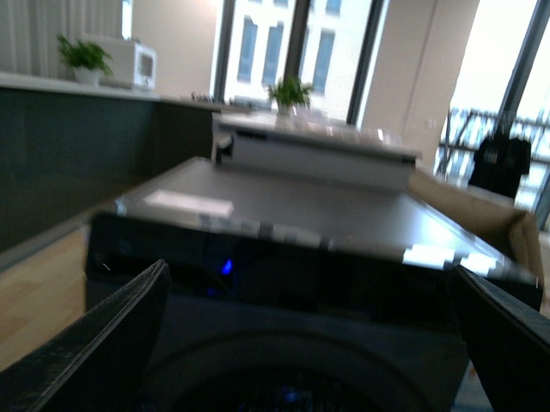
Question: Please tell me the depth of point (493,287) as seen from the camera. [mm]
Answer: about 86 mm

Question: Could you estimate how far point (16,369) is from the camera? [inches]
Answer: about 2.4 in

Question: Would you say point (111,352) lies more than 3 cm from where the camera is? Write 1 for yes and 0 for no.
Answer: 1

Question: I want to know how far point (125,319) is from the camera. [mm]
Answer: about 76 mm

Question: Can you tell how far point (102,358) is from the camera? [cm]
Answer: about 6.8 cm

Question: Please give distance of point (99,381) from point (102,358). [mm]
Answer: about 4 mm

